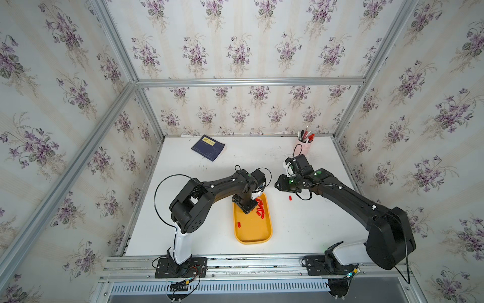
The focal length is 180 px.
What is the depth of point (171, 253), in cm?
61.8
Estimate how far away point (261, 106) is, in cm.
111.0
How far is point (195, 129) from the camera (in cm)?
123.6
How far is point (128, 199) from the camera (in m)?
0.93
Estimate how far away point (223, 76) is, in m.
0.97
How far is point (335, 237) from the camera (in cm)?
85.2
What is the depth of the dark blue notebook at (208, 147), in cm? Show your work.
True span ≈ 12.8 cm
Opposite edges: (203, 156), (213, 138)
Span in pixels = sqrt((213 - 203)^2 + (156 - 138)^2) = 21 px
Depth = focal length * true span / span in pixels = 180 * 12.8 / 21 = 109.7 cm
